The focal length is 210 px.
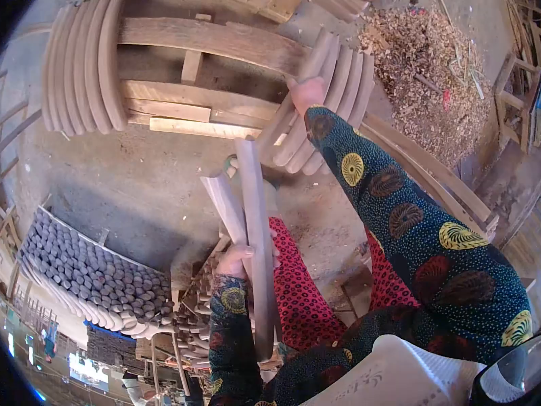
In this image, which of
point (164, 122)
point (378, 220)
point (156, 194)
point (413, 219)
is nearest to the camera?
point (413, 219)

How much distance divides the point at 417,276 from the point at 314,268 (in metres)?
1.306

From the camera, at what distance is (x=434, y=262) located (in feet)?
0.457

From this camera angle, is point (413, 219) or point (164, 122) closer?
point (413, 219)

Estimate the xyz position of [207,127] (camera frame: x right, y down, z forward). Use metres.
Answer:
(-0.181, -0.209, 0.540)

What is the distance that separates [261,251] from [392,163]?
9.46 inches

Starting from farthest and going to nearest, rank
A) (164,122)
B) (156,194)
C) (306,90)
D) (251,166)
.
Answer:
(156,194)
(164,122)
(306,90)
(251,166)

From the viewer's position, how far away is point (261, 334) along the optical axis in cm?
32.9

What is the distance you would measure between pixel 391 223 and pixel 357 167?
4.01 inches

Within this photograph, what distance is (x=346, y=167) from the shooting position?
28.7 centimetres

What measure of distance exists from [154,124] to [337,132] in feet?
1.620

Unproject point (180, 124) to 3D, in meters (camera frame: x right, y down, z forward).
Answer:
(-0.256, -0.215, 0.516)

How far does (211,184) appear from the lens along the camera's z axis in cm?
28.8

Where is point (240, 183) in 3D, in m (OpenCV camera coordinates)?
(-0.047, -0.029, 0.317)

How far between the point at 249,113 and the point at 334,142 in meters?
0.328

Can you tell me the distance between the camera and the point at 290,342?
1.423 ft

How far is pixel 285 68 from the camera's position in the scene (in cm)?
48.7

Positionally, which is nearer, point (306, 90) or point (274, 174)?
point (306, 90)

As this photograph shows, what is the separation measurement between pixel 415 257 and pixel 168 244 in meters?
1.108

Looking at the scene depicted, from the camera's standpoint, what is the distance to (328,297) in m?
1.940

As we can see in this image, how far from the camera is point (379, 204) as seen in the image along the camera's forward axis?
0.224 metres

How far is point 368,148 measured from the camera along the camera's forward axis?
0.264m

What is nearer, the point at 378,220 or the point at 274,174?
the point at 378,220
